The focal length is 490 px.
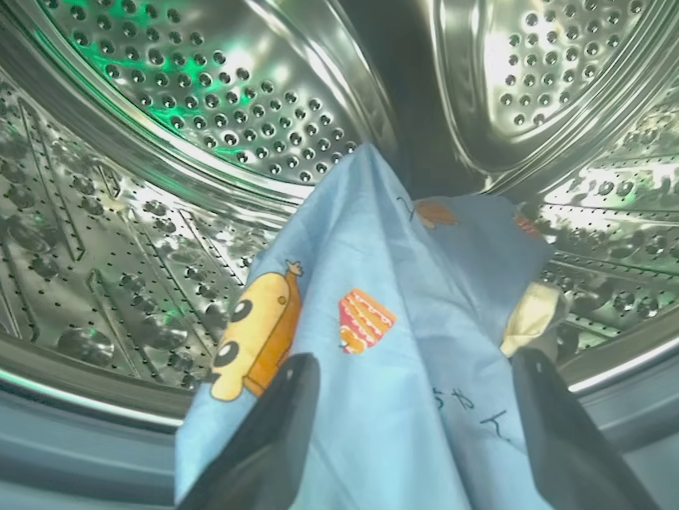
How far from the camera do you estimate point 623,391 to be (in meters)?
0.151

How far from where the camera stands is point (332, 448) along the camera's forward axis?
111 millimetres

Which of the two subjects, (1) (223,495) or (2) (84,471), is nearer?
(1) (223,495)

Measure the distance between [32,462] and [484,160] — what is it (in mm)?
353

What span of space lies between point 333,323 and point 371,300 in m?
0.012

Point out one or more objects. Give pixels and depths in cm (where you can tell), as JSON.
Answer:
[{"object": "steel drum", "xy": [191, 78]}, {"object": "clothes", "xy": [390, 348], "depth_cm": 12.2}]

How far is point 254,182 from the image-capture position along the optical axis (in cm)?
39.8

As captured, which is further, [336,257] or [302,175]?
[302,175]

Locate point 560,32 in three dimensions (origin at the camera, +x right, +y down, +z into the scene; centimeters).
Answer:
(16.0, -16.4, 34.2)

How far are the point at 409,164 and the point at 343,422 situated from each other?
12.95 inches

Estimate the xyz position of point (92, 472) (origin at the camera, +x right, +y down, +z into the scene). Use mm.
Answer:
(-78, 70, 167)

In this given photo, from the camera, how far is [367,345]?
12.4 centimetres

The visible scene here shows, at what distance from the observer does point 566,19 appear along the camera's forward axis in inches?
13.24

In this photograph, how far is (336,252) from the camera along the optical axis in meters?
0.144

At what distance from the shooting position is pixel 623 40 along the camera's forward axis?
0.325 m

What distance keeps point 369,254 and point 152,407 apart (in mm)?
113

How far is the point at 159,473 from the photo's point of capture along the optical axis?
0.176 m

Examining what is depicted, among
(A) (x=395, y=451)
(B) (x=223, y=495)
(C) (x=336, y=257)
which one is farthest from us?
(C) (x=336, y=257)
